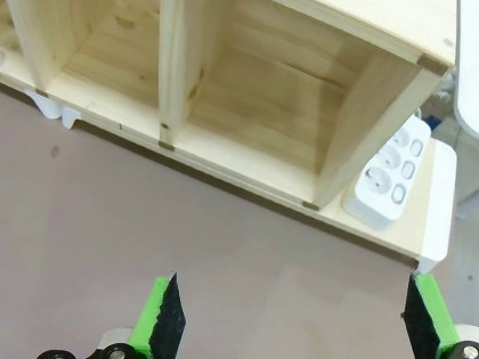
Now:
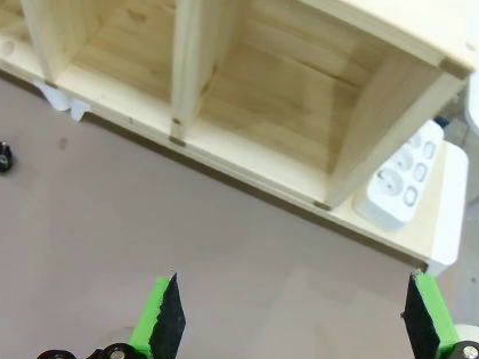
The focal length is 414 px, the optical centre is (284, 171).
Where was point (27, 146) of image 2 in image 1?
[20, 154]
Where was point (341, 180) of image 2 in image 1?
[328, 180]
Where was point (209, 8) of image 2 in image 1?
[193, 13]
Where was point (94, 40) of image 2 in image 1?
[83, 48]
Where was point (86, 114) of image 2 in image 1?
[77, 122]
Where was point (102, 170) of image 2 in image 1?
[94, 176]
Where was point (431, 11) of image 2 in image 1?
[410, 10]
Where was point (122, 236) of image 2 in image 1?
[115, 240]
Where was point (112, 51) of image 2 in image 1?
[101, 58]
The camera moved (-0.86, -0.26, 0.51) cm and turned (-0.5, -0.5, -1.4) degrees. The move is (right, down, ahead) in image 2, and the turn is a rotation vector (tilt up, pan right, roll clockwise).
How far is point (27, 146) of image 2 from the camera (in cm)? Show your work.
Match in image 1: (20, 154)
Lens distortion: too large to triangulate
Estimated depth ≈ 48.3 cm
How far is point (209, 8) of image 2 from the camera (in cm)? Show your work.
Match in image 1: (193, 13)
Lens distortion: too large to triangulate
Estimated depth ≈ 32.3 cm
